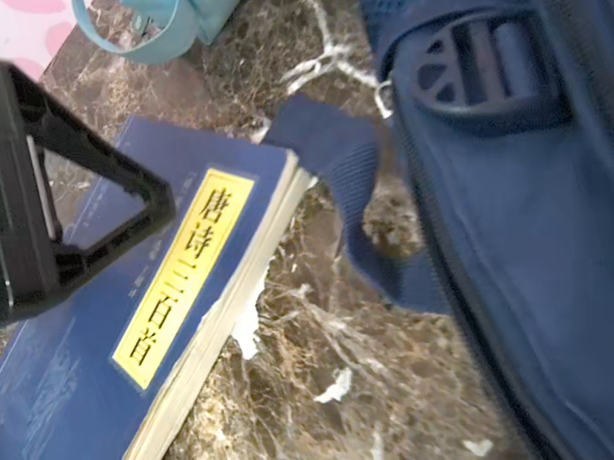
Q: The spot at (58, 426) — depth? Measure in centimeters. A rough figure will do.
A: About 19 centimeters from the camera.
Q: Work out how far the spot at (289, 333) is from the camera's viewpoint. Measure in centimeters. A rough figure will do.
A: That's 17 centimeters.
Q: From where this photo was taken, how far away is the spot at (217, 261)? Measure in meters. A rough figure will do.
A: 0.19 meters from the camera.
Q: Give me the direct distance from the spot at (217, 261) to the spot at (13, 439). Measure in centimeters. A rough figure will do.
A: That's roughly 14 centimeters.
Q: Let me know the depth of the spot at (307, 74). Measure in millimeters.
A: About 224 millimeters.
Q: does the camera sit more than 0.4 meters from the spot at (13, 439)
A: no
